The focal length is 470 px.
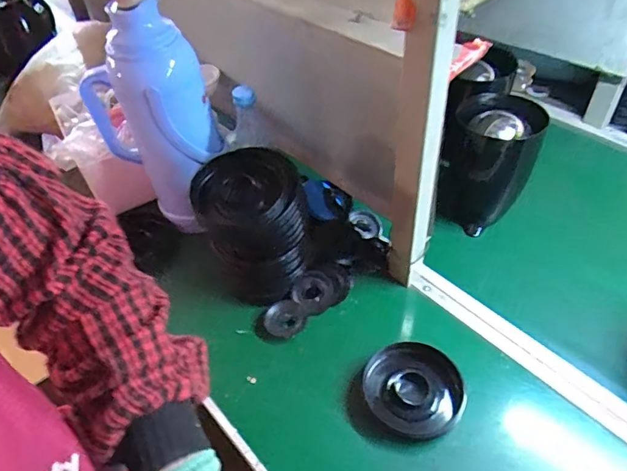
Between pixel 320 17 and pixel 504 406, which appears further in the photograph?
pixel 320 17

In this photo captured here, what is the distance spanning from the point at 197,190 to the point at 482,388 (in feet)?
1.424

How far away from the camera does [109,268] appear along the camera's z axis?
368 millimetres

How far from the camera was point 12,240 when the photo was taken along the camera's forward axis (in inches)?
11.93

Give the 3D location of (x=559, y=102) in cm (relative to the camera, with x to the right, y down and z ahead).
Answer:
(50.9, -27.5, 98.0)

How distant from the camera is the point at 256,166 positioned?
0.603 m

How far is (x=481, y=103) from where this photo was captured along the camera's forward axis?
0.720 m

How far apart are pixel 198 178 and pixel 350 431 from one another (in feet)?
1.192

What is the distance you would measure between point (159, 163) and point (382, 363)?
1.462 feet

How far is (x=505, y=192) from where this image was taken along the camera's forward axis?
2.567 ft

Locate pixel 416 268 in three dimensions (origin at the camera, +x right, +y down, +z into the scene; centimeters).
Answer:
(15.7, 5.1, 71.8)

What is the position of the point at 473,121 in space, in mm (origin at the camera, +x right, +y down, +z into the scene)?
(233, -166, 691)

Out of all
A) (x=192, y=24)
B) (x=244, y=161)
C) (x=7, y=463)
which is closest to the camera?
(x=7, y=463)

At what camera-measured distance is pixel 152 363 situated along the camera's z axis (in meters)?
0.345

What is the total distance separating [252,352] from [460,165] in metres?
0.457

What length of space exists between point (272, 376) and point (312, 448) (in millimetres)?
108

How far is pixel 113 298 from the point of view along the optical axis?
14.13 inches

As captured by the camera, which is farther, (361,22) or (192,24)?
(192,24)

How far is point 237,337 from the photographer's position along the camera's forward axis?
67.2 cm

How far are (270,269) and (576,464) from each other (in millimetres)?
432

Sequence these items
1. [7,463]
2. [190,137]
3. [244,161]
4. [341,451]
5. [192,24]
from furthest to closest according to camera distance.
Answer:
[192,24] > [190,137] > [244,161] > [341,451] > [7,463]

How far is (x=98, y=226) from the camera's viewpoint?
375 millimetres

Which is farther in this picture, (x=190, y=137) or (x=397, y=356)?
(x=190, y=137)
